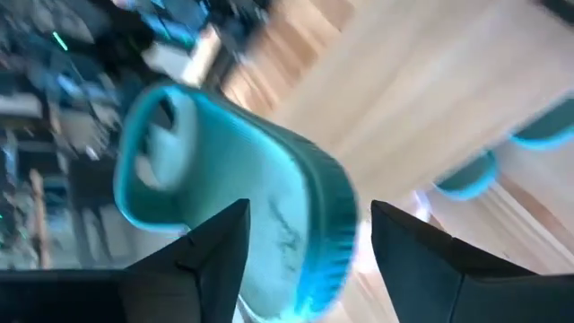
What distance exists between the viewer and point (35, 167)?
10.998ft

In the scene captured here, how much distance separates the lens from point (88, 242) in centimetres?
308.8

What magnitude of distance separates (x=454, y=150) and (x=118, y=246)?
3778 millimetres

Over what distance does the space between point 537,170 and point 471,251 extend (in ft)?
1.156

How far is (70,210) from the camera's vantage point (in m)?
3.155

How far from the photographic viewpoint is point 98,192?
3096 millimetres

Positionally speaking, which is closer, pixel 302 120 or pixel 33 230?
pixel 302 120

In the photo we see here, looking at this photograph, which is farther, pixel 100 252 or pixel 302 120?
pixel 100 252

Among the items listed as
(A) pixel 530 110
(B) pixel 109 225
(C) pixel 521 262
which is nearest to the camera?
(A) pixel 530 110

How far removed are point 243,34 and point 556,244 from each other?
64.0 centimetres

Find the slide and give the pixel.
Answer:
(232,187)

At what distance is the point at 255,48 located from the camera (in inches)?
25.86

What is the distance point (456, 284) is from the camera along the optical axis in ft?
0.200

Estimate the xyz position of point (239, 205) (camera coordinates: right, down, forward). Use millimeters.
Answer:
(-16, 14, 97)

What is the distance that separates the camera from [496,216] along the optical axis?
351 millimetres

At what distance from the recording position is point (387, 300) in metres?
0.442

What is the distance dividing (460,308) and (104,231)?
12.829 feet

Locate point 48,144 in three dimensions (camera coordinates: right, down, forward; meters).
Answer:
(-3.037, -0.256, 3.632)
